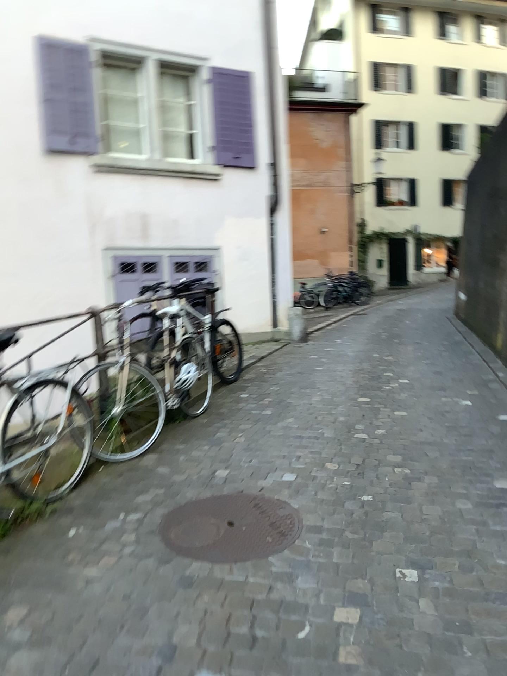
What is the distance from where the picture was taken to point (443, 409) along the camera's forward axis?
14.7 feet

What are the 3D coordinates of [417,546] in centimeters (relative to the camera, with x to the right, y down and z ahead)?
(74, 97, 254)

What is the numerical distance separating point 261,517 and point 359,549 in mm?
561

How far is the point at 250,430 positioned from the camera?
14.2 ft

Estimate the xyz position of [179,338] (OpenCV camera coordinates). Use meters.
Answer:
(-0.61, 0.06, 4.72)

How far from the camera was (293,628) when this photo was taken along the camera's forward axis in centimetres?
203

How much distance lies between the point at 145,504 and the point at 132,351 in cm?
169

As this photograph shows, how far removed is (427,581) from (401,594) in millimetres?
149

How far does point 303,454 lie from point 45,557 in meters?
1.75

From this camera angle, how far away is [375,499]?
302 centimetres

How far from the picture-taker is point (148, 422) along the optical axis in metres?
4.42

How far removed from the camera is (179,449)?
3.99 metres

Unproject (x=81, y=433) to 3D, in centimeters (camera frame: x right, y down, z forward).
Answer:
(-104, 62, 342)

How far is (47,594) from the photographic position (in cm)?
230

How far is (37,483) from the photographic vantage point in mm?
3068

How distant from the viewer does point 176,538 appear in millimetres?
2715

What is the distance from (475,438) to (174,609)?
2488mm

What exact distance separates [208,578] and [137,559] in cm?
38
